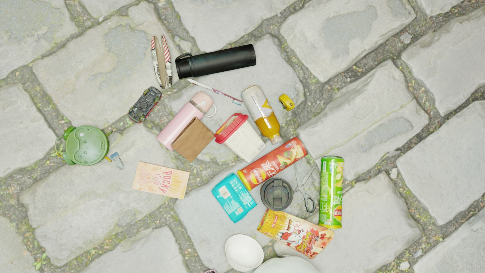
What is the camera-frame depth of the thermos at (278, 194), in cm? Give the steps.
Opposite edges: (260, 194), (293, 194)
Physical size parallel to the image plane ≈ 9.7 cm
Size in pixels = 293 - 260 = 33 px
Focal length ≈ 350 px
Distance = focal length · physical size / size in pixels = 350 · 9.7 / 33 = 102.9 cm
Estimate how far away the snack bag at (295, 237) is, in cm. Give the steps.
Opposite edges: (263, 213), (327, 245)
Physical size parallel to the image plane ≈ 21.3 cm
Size in pixels = √((327 - 263)² + (245 - 213)²) = 72 px
Distance = focal length · physical size / size in pixels = 350 · 21.3 / 72 = 103.5 cm
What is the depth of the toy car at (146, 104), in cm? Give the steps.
Opposite edges: (157, 89), (132, 120)
Physical size parallel to the image plane ≈ 12.2 cm
Size in pixels = √((157 - 132)² + (120 - 89)²) = 40 px
Distance = focal length · physical size / size in pixels = 350 · 12.2 / 40 = 106.8 cm
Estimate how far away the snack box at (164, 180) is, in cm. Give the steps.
Opposite edges: (135, 174), (187, 185)
Physical size parallel to the image plane ≈ 16.1 cm
Size in pixels = √((187 - 135)² + (185 - 174)²) = 53 px
Distance = focal length · physical size / size in pixels = 350 · 16.1 / 53 = 106.3 cm
